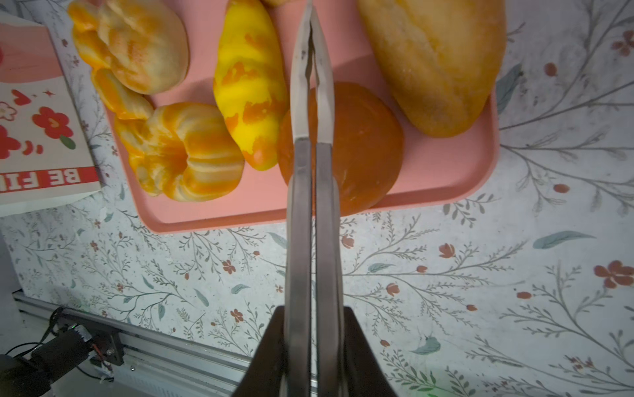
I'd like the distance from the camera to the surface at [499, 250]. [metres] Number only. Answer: 0.167
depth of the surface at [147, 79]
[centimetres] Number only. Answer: 20.7
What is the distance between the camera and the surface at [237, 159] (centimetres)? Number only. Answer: 21.4
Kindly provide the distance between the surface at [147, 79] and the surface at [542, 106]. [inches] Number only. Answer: 12.3
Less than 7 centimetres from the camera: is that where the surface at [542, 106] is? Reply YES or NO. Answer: NO
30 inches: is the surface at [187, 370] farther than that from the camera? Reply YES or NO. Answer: NO
